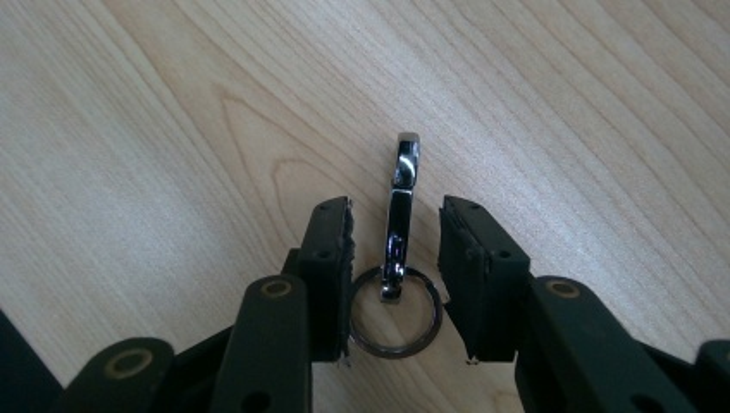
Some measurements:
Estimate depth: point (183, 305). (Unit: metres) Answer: 0.119
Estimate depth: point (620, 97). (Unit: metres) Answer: 0.118
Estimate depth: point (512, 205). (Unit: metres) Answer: 0.117
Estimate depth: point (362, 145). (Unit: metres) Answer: 0.119
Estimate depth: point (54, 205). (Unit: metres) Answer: 0.121
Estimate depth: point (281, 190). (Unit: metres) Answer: 0.119
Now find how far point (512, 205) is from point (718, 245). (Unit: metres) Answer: 0.065
